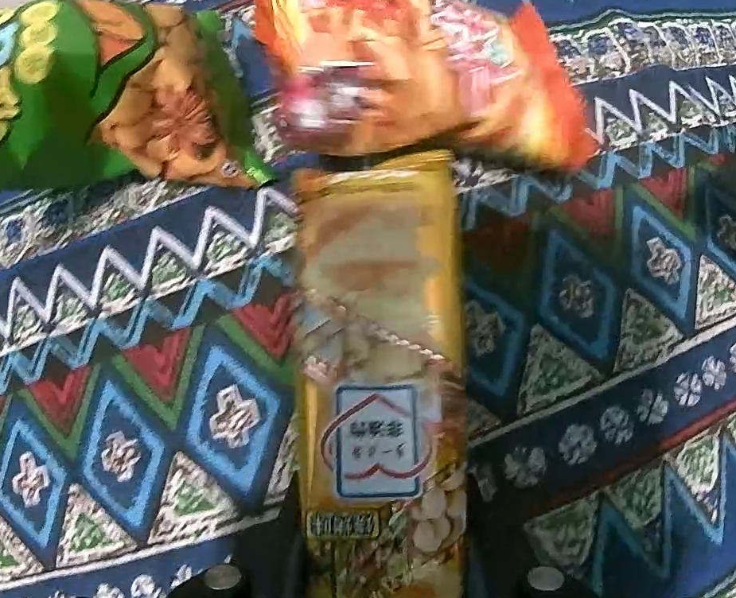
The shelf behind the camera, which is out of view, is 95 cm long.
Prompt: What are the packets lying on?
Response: They are on a blue cloth with zigzag and diamond patterns.

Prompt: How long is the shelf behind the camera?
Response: The shelf behind the camera is 95 cm long.

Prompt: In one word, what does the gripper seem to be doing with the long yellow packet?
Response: Grasping

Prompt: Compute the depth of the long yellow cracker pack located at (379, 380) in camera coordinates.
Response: 98 mm.

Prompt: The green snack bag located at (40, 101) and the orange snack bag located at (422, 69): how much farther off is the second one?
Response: 27 mm.

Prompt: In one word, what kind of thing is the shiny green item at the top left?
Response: Bag

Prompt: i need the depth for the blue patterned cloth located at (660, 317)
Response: 137 mm.

